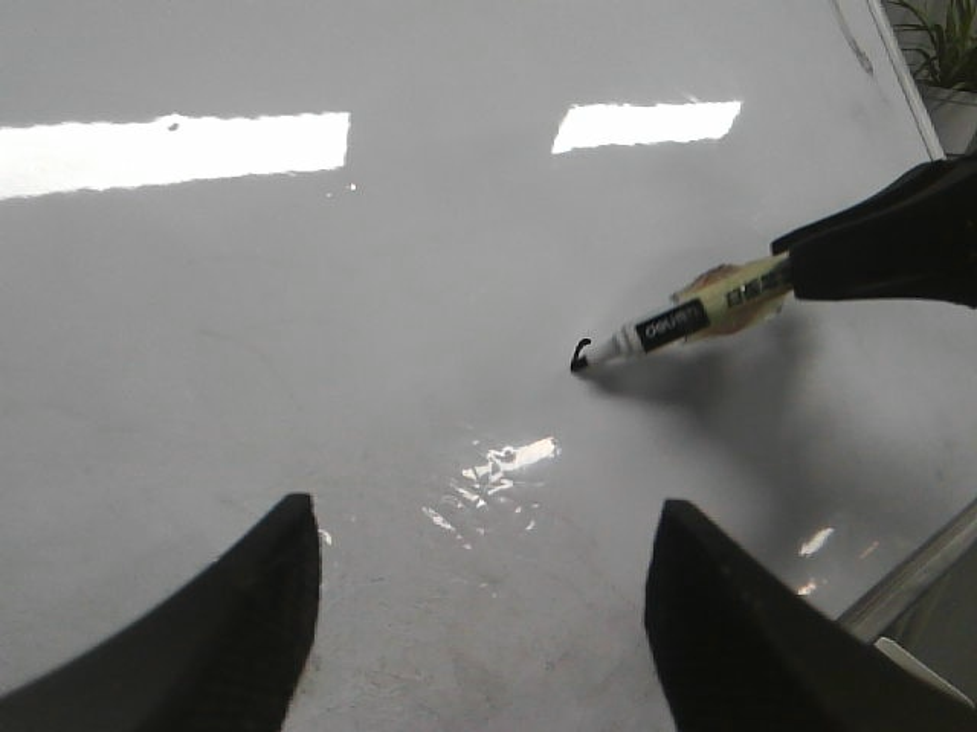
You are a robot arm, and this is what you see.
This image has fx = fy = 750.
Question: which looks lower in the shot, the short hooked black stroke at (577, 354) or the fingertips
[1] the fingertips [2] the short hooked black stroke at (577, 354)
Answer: 1

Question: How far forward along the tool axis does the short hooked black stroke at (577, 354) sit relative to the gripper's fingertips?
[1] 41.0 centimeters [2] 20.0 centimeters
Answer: 2

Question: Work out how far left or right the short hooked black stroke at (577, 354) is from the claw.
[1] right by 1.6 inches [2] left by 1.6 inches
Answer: 1

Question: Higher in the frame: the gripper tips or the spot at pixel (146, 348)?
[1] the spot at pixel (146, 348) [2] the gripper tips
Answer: 1

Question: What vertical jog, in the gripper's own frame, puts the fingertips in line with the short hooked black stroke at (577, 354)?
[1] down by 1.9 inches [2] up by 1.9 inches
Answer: 1

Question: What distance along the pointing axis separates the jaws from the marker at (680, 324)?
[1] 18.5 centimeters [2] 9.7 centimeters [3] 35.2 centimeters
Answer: 1

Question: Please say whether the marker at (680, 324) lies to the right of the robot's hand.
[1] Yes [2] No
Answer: 1

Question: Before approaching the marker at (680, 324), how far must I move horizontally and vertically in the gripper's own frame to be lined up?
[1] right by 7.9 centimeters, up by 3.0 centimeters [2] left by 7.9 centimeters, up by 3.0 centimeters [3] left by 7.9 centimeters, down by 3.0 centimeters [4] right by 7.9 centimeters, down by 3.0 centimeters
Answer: 4

